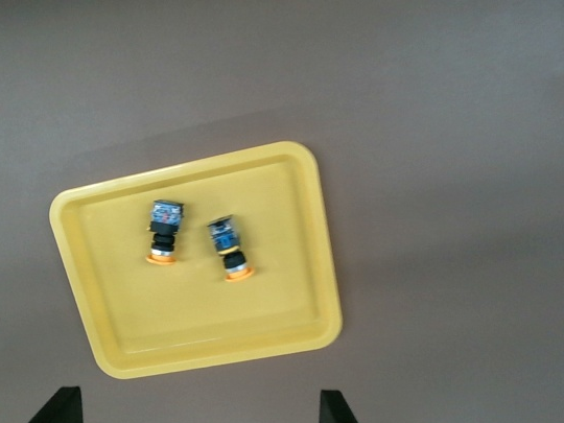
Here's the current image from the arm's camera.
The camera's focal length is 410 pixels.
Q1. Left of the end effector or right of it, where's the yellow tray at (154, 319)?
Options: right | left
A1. left

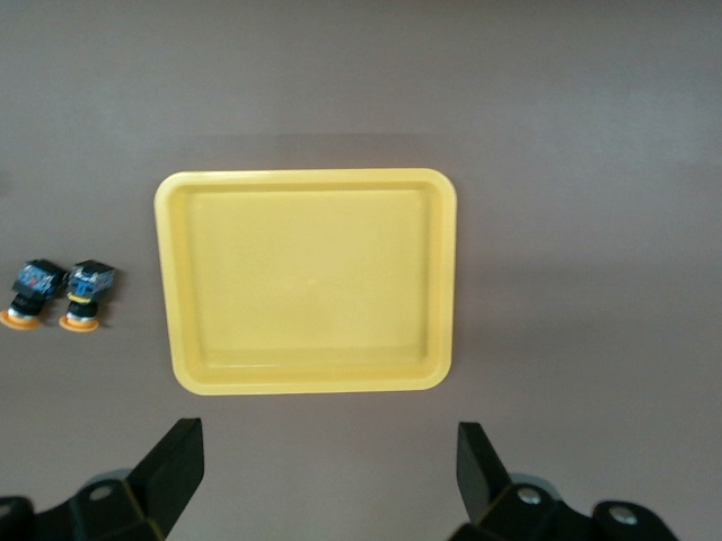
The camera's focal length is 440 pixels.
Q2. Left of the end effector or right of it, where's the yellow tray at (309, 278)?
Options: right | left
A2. left

